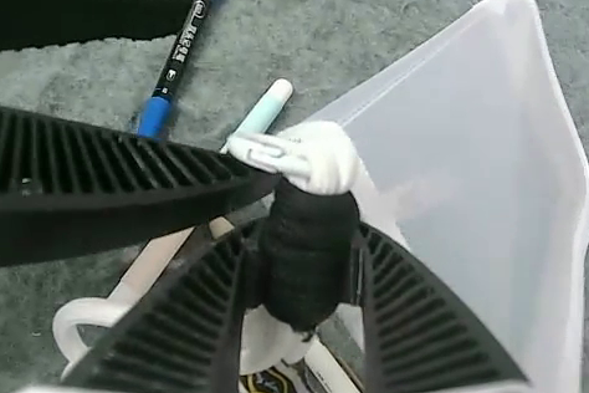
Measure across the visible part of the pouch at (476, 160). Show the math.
Real size ≈ 17.7 cm
Opposite edges: (417, 49), (581, 354)
Size in pixels = √((581 - 417)² + (354 - 49)²) = 346 px
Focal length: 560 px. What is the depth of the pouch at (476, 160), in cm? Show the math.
Depth = focal length × real size / size in pixels = 560 × 17.7 / 346 = 28.6 cm
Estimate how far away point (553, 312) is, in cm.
27.4
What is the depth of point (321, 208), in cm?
11.9
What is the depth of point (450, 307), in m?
0.10
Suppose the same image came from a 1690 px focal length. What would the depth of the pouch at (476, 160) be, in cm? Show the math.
Depth = focal length × real size / size in pixels = 1690 × 17.7 / 346 = 86.5 cm
